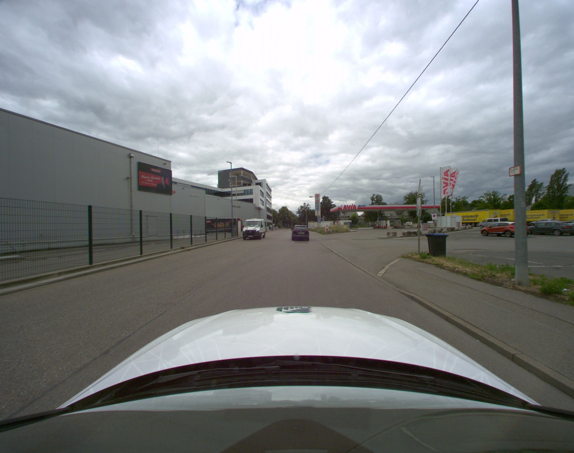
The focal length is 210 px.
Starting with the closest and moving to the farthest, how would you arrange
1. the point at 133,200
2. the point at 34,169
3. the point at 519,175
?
the point at 519,175 → the point at 34,169 → the point at 133,200

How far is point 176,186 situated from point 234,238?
23.6 meters

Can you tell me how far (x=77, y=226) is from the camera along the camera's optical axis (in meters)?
18.0

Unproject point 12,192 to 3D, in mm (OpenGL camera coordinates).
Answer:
(-19188, 2244, -14801)

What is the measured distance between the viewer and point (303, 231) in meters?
21.6

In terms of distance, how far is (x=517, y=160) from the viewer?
15.8ft

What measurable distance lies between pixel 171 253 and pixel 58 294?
6.64 meters

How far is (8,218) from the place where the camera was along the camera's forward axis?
14.6 metres

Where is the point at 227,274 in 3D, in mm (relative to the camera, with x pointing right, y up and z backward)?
(-1978, -1522, -6717)

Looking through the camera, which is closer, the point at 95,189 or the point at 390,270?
the point at 390,270

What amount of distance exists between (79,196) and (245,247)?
1546cm

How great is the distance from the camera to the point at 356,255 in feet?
36.0

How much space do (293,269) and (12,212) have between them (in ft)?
68.1

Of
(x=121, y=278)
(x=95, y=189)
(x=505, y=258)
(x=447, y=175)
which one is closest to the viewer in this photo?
(x=121, y=278)

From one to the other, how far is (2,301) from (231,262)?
5806mm

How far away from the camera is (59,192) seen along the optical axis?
1702cm

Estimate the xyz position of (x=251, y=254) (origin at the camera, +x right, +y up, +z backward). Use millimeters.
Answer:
(-2158, -1549, -11591)

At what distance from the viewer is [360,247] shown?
14779 mm

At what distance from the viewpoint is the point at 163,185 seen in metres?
25.3

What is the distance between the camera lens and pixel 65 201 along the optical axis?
56.8 feet

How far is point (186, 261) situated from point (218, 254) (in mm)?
2401

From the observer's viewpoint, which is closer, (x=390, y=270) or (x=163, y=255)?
(x=390, y=270)
